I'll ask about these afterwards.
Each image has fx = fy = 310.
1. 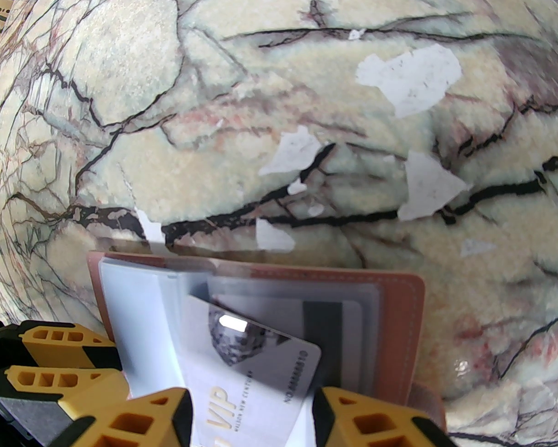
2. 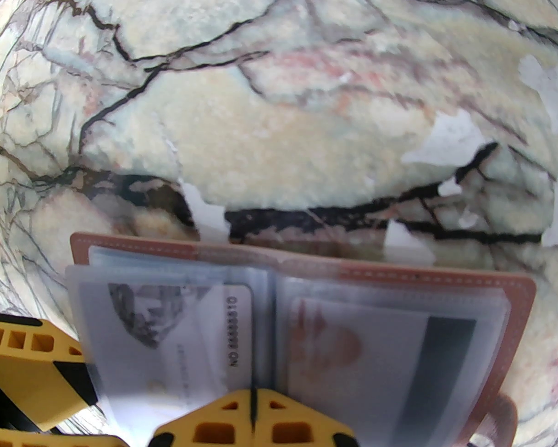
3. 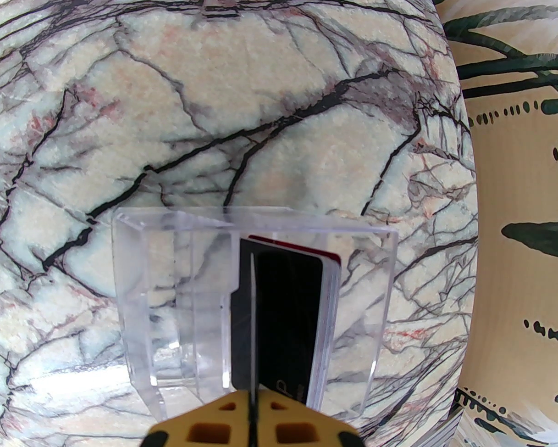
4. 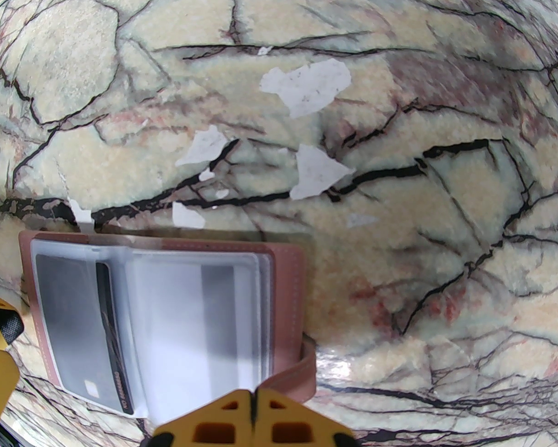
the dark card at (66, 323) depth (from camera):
13 cm
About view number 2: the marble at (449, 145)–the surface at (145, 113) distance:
10 cm
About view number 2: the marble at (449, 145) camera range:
7 cm
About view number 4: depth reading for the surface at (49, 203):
14 cm
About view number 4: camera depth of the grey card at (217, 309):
12 cm
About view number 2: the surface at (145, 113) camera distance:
10 cm
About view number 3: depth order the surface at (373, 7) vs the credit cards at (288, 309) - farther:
the surface at (373, 7)
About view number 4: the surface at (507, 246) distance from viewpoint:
12 cm
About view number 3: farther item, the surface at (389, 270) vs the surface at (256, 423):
the surface at (389, 270)
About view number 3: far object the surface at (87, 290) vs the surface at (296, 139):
the surface at (296, 139)
